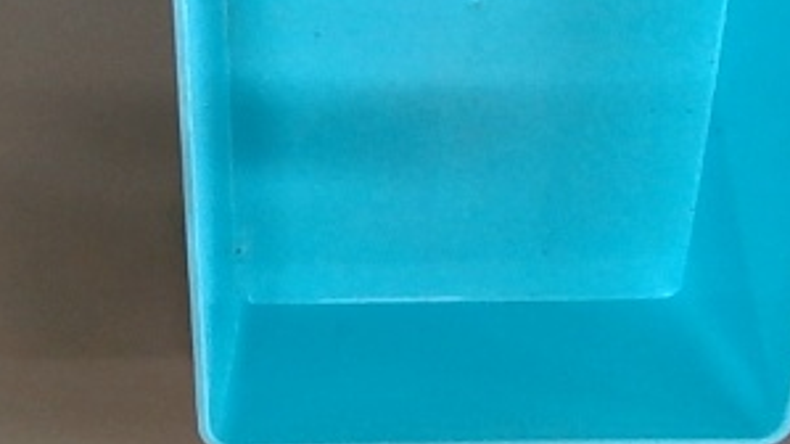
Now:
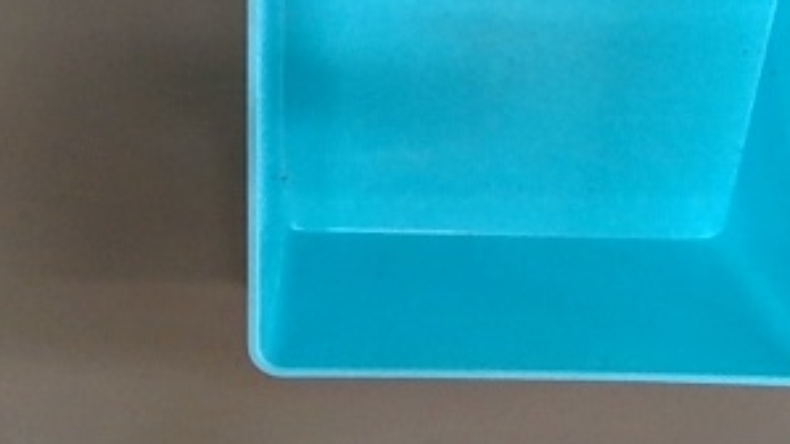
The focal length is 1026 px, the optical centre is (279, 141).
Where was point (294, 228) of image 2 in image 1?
[249, 301]
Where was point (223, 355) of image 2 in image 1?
[185, 431]
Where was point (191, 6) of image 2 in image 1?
[136, 83]
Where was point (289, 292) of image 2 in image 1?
[242, 366]
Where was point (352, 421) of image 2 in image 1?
out of view
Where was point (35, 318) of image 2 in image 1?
out of view
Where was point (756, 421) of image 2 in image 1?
out of view
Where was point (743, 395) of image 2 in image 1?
out of view
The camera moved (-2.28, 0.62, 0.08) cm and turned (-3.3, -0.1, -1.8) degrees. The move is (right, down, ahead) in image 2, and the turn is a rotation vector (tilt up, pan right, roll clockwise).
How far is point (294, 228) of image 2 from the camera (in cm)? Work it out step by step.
In image 1: (249, 301)
Lens distortion: small
With the camera's turn undone = (249, 301) rotated by (3.3, 0.1, 1.8) degrees = (247, 240)
Shift in x = 247 - 294 = -47 px
Pixels from centre = 247 - 279 = -32 px
Depth = (focal length * move right - pixels from centre * move ahead) / shift = (1026 * (-2.28) - (-32) * 0.08) / (-47) = (-2339.28 - (-2.56)) / (-47) = -2336.72 / (-47) = 49.7 cm
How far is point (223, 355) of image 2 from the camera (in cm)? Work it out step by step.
In image 1: (185, 431)
Lens distortion: small
With the camera's turn undone = (185, 431) rotated by (3.3, 0.1, 1.8) degrees = (180, 365)
Shift in x = 180 - 223 = -43 px
Pixels from centre = 180 - 279 = -99 px
Depth = (focal length * move right - pixels from centre * move ahead) / shift = (1026 * (-2.28) - (-99) * 0.08) / (-43) = (-2339.28 - (-7.92)) / (-43) = -2331.36 / (-43) = 54.2 cm
